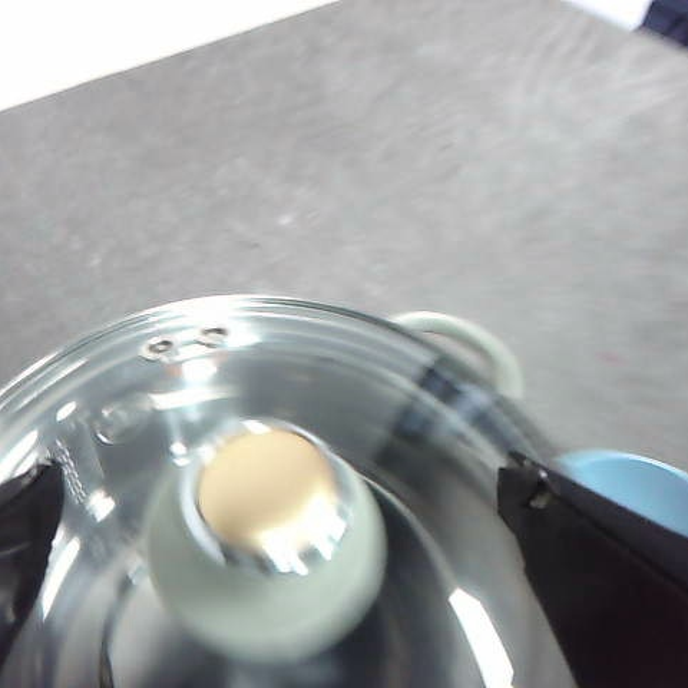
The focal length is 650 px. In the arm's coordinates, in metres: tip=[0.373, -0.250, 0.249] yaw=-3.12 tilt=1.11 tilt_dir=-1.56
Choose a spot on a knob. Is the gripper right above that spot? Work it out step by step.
Knob: at (267, 538)
Where the gripper would land: (278, 597)
Error right in the image ≈ -0.003 m
Error up in the image ≈ 0.006 m
Image right, in the arm's axes = (cos(yaw), sin(yaw)) = (cos(-3.12), sin(-3.12)) = (-1.000, -0.022)
Image up, in the arm's axes = (-sin(yaw), cos(yaw)) = (0.022, -1.000)
Move = error right × image right + error up × image up = -0.003 × (-1.000, -0.022) + 0.006 × (0.022, -1.000) = (0.003, -0.006) m
New position = tip + move = (0.373, -0.250) + (0.003, -0.006) = (0.376, -0.256) m
Length of the move = √(0.003² + (-0.006)²) = 0.007 m
Lined up (within 0.02 m)? 0.007 < 0.02, so yes
